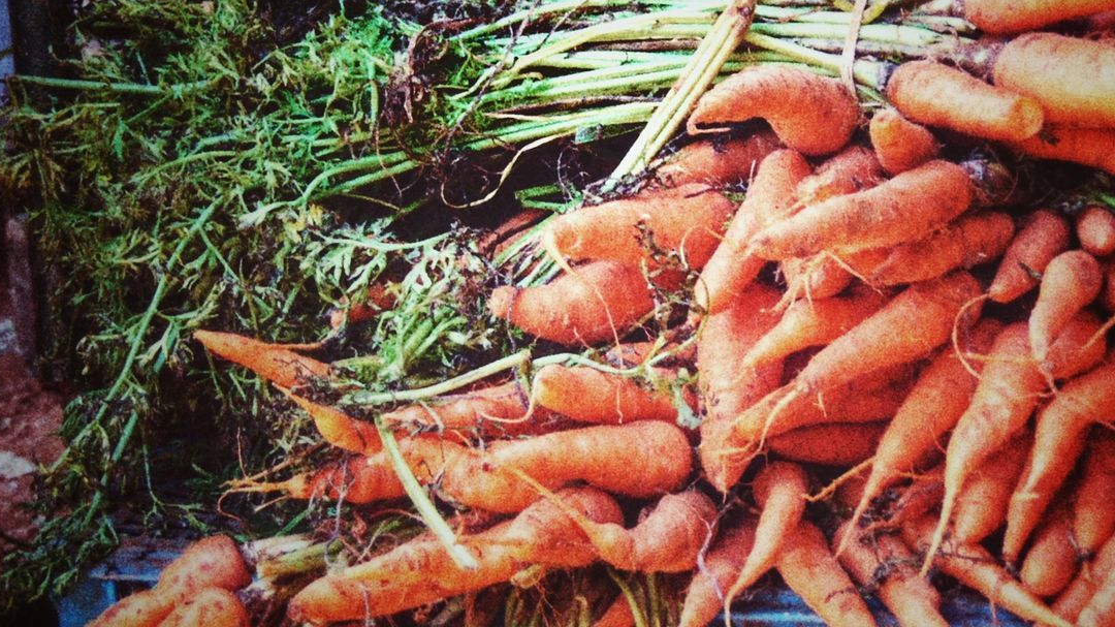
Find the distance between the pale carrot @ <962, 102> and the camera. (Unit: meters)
Its depth is about 0.424 m.
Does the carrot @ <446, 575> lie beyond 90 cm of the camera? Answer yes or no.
No
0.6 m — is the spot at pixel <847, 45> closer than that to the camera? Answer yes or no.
Yes
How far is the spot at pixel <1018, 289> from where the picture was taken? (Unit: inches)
17.0 in.
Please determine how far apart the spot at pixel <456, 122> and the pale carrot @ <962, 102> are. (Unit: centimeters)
That's roughly 27.2 cm.
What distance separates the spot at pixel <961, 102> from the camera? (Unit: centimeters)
The depth is 42.4 cm.
